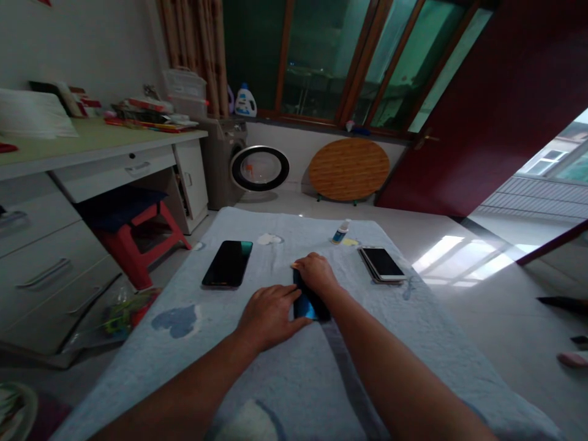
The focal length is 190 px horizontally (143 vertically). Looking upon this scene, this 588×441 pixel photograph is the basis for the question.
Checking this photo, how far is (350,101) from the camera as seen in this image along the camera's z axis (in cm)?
163.9

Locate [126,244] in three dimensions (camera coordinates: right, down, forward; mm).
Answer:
(-666, 128, 775)

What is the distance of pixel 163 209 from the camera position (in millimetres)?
921

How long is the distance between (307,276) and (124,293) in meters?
0.766

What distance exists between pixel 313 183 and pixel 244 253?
166.3 cm

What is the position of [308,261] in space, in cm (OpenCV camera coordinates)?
(3.2, 11.7, 41.4)

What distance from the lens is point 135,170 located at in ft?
2.232

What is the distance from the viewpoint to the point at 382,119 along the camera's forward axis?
194.1cm

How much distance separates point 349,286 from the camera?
450 mm

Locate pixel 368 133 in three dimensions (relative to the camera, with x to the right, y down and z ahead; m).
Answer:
(0.783, -1.205, 1.942)

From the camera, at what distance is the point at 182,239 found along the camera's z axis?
1112mm

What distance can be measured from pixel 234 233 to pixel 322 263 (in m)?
0.302

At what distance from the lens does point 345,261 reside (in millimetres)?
525

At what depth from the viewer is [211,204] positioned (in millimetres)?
1544

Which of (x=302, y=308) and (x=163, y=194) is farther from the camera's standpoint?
(x=163, y=194)

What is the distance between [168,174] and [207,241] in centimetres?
67.6

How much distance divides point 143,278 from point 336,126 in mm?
2149

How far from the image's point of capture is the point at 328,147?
1.775 meters

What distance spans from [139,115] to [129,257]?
0.833m
